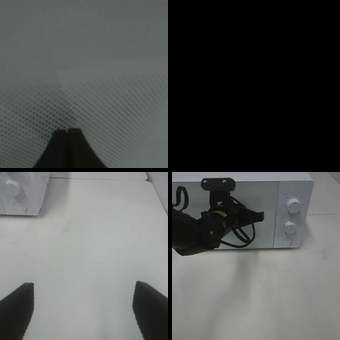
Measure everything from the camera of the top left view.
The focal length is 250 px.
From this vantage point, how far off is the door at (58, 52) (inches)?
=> about 4.0 in
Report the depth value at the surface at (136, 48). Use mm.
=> about 118 mm
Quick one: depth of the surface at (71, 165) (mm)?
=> about 90 mm
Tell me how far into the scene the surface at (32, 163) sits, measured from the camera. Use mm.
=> about 128 mm
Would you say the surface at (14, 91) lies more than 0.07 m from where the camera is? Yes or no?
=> yes
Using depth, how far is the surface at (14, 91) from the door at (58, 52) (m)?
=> about 0.025 m
